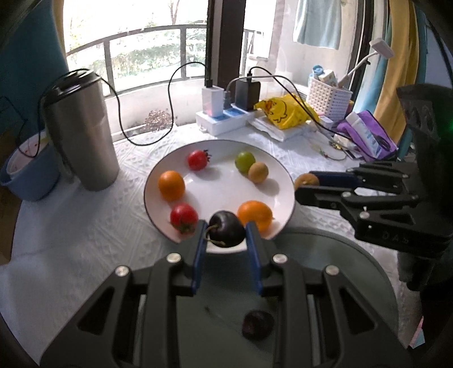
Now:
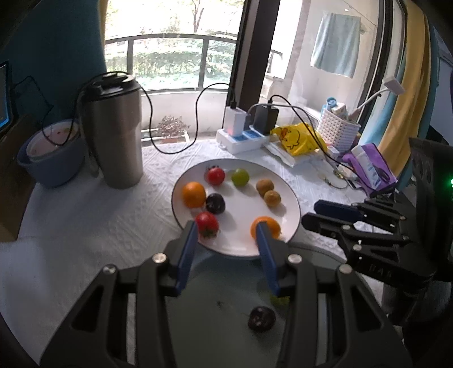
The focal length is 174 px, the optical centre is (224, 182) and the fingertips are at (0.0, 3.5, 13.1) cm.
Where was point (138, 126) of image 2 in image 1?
[103, 120]
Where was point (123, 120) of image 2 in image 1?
[84, 117]
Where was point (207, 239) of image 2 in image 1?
[185, 235]
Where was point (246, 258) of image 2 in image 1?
[232, 253]
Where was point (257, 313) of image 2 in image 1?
[251, 319]
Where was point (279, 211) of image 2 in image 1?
[270, 192]
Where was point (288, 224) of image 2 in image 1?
[282, 207]
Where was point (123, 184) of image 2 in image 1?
[99, 185]
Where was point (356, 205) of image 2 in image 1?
[352, 170]
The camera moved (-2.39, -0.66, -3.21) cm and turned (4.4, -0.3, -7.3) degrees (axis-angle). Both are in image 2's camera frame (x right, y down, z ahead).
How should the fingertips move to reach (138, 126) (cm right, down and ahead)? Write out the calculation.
In image 1: (103, 120)
Lens distortion: too large to triangulate
Estimated depth ≈ 21.2 cm
Right of the camera ≈ -12.1 cm
Down from the camera ≈ -7.9 cm
From the fingertips = (right, down, depth) − fingertips = (-12.1, -7.9, 21.2) − (0.0, 3.5, 13.1) = (-12.1, -11.4, 8.1) cm
Between the fingers? no
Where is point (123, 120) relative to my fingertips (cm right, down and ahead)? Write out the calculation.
In image 1: (84, 117)
Lens distortion: too large to triangulate
Estimated depth ≈ 18.0 cm
Right of the camera ≈ -12.7 cm
Down from the camera ≈ -7.8 cm
From the fingertips = (right, down, depth) − fingertips = (-12.7, -7.8, 18.0) − (0.0, 3.5, 13.1) = (-12.7, -11.3, 4.9) cm
Between the fingers? no
